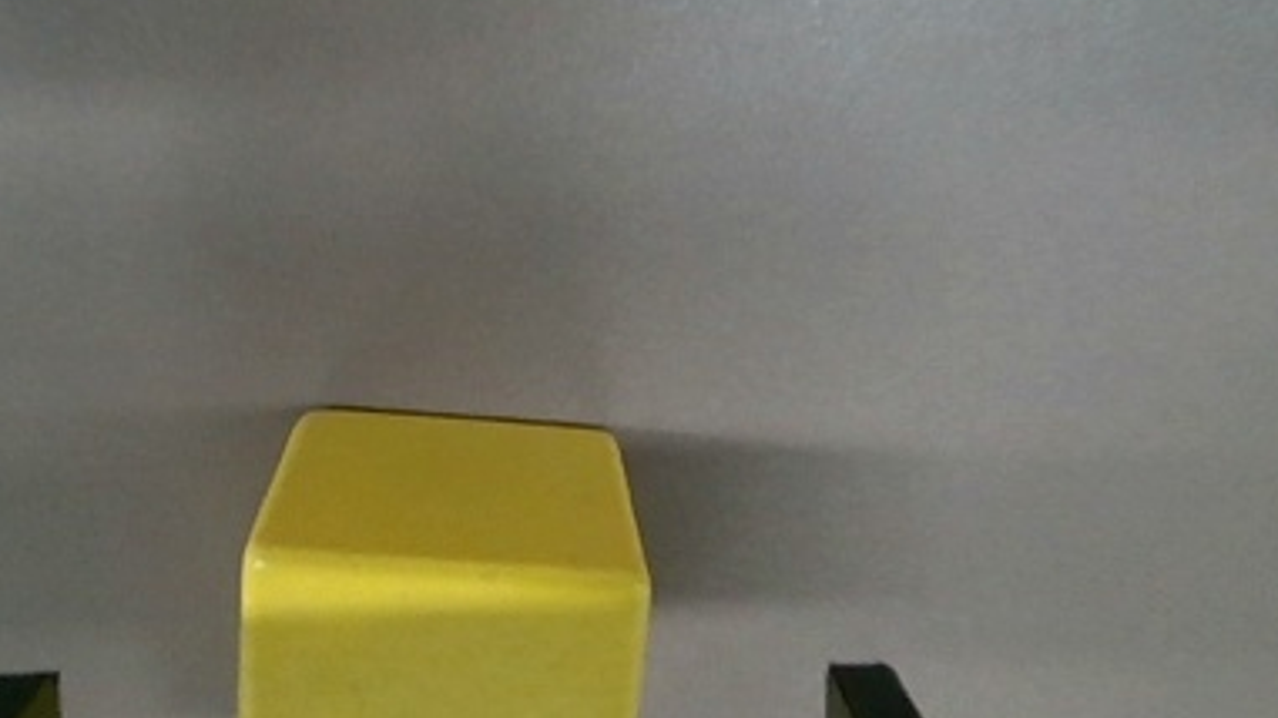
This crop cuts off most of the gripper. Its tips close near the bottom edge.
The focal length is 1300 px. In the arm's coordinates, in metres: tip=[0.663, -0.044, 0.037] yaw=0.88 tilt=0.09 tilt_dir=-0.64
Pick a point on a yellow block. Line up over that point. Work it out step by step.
Yellow block: at (444, 706)
Going straight down, the gripper lands at: (445, 692)
Gap right in the picture ≈ 0.001 m
Gap up in the picture ≈ 0.001 m
Picture right, in the arm's axes = (cos(yaw), sin(yaw)) = (cos(0.88), sin(0.88)) = (0.637, 0.771)
Picture up, in the arm's axes = (-sin(yaw), cos(yaw)) = (-0.771, 0.637)
Move = gap right × picture right + gap up × picture up = 0.001 × (0.637, 0.771) + 0.001 × (-0.771, 0.637) = (0.000, 0.001) m
New position = tip + move = (0.663, -0.044) + (0.000, 0.001) = (0.663, -0.043) m
Distance to move = √(0.000² + 0.001²) = 0.001 m
Lined up to begin with (within 0.02 m)? 0.001 < 0.02, so yes
